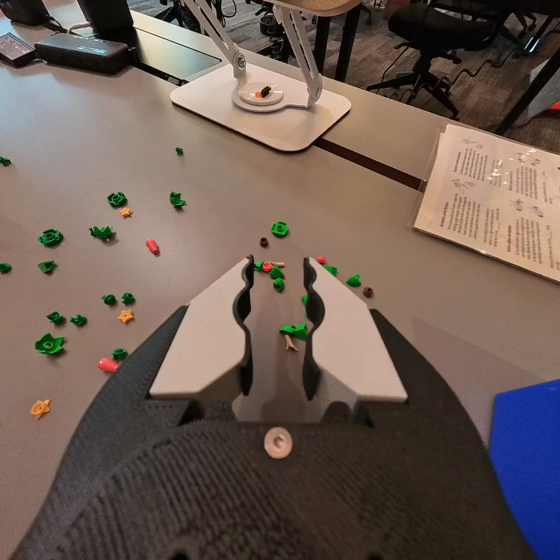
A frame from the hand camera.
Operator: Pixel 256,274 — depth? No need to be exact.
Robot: From the lens, pixel 256,274 is about 0.20 m away.
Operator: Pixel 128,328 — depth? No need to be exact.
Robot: From the lens, pixel 128,328 is about 0.17 m away.
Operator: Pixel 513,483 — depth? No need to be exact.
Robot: From the lens, pixel 513,483 is about 0.12 m away.
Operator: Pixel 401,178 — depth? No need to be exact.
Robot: From the lens, pixel 401,178 is about 0.26 m away.
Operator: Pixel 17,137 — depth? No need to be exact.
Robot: From the lens, pixel 17,137 is about 0.28 m away.
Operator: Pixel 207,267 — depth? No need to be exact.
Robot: From the lens, pixel 207,267 is about 0.20 m away.
